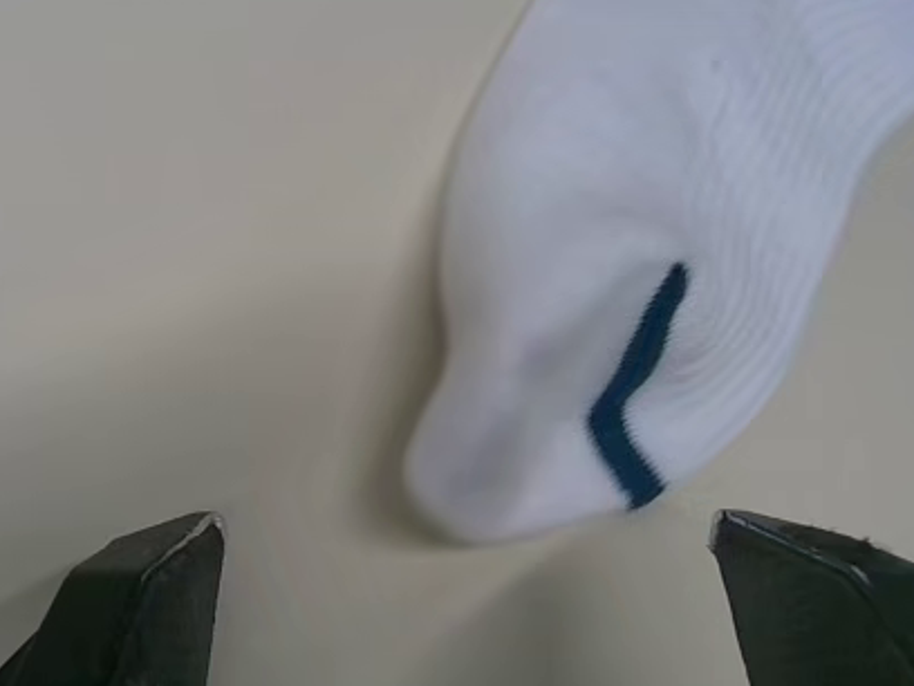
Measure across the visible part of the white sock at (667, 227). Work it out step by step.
Actual size ≈ 7.2 cm
Opposite edges: (476, 114), (807, 311)
Size in pixels = √((807 - 476)² + (311 - 114)²) = 385 px
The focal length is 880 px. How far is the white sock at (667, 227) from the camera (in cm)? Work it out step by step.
Depth = focal length × actual size / size in pixels = 880 × 7.2 / 385 = 16.5 cm
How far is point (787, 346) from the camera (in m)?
0.156
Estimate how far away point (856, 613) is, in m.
0.072
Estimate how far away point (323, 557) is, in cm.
11.5
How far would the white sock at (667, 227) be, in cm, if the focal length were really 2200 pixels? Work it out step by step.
Depth = focal length × actual size / size in pixels = 2200 × 7.2 / 385 = 41.1 cm
